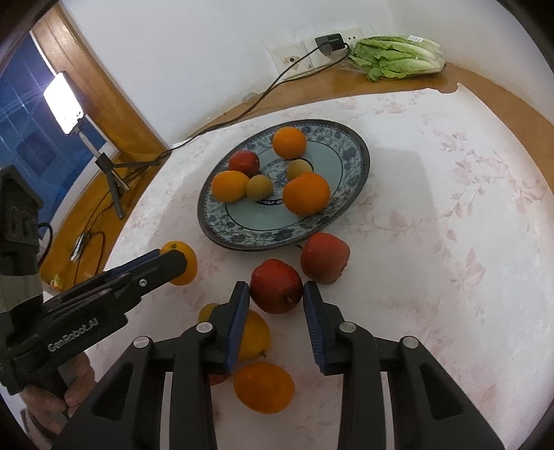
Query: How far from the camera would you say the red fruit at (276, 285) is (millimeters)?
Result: Roughly 114 mm from the viewpoint.
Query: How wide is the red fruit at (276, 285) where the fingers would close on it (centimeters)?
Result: Roughly 3.1 cm.
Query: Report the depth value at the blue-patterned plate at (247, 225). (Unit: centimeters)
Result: Approximately 18.9 cm.
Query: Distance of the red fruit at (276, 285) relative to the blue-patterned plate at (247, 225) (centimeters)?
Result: Just about 8.7 cm.
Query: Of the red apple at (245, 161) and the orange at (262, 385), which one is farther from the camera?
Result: The red apple.
